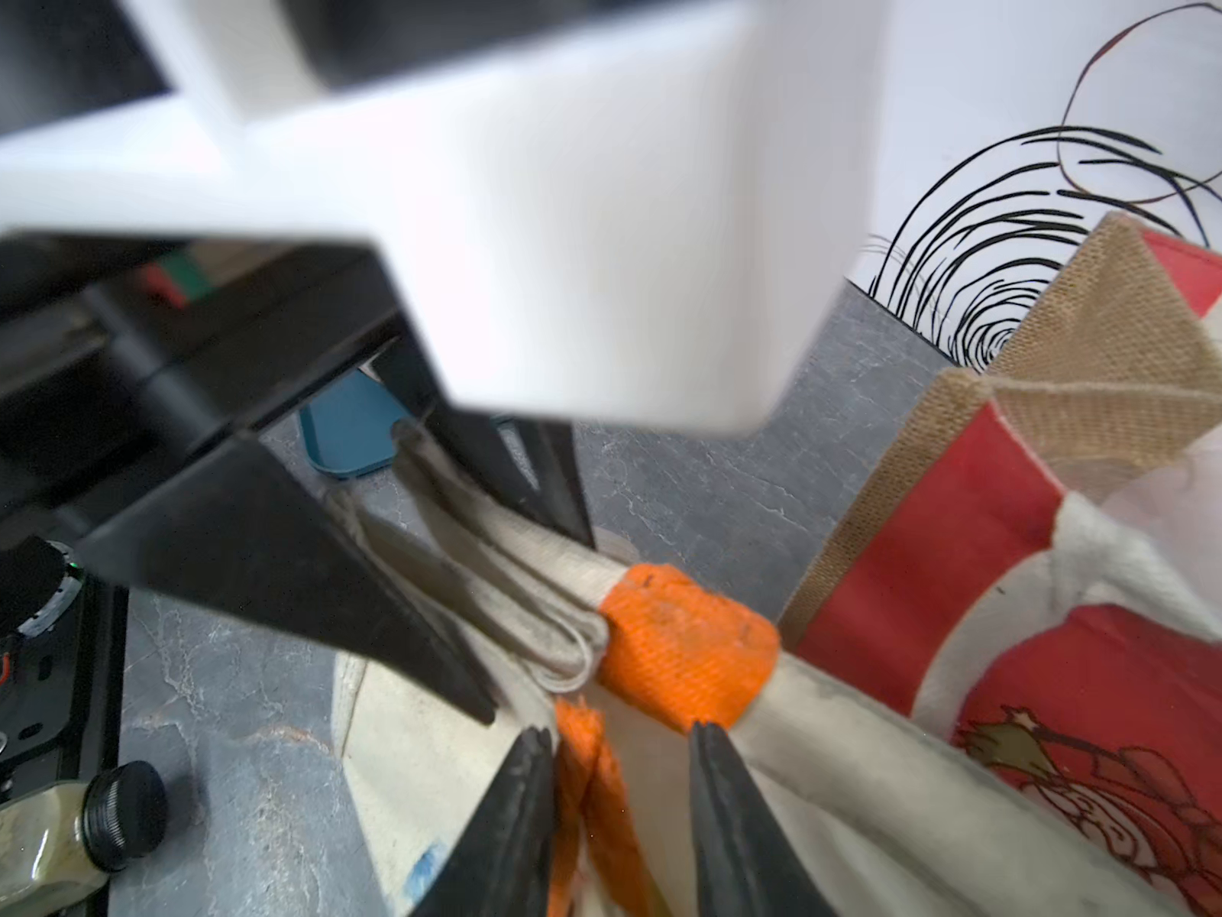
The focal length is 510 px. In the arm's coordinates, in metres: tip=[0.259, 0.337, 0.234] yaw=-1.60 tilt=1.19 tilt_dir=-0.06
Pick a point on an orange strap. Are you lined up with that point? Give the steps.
Orange strap: pixel (584, 784)
Spot straight below the gripper: (625, 748)
Gap right in the picture ≈ -0.007 m
Gap up in the picture ≈ -0.006 m
Picture right, in the arm's axes = (cos(yaw), sin(yaw)) = (cos(-1.60), sin(-1.60)) = (-0.029, -1.000)
Picture up, in the arm's axes = (-sin(yaw), cos(yaw)) = (1.000, -0.029)
Move = gap right * picture right + gap up * picture up = -0.007 * (-0.029, -1.000) + (-0.006) * (1.000, -0.029) = (-0.006, 0.007) m
Goal = tip + move = (0.259, 0.337) + (-0.006, 0.007) = (0.253, 0.344) m
Distance to move = sqrt((-0.006)^2 + 0.007^2) = 0.009 m
Lined up (within 0.02 m)? 0.009 < 0.02, so yes
